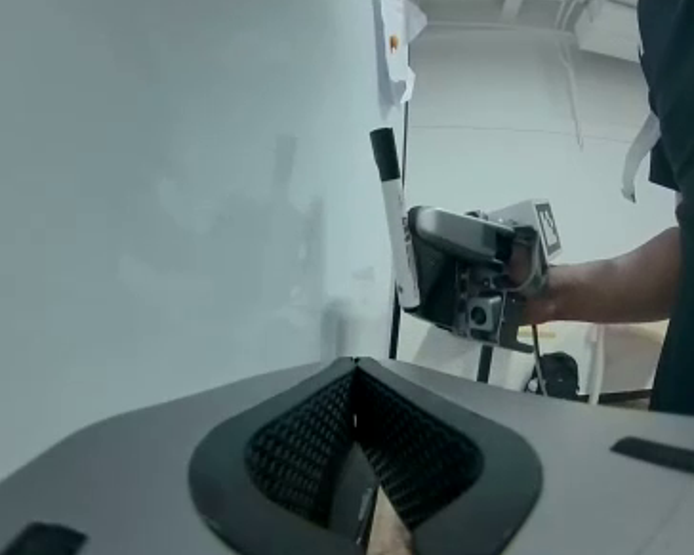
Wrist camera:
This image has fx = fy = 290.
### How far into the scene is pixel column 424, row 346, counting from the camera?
Approximately 82.2in.

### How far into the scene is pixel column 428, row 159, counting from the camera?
Approximately 77.6in.

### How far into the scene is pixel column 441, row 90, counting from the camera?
Approximately 74.1in.

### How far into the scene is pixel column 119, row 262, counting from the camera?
Approximately 3.0in.

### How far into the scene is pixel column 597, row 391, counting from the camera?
Approximately 70.8in.

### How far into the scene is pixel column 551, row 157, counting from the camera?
Approximately 68.2in.

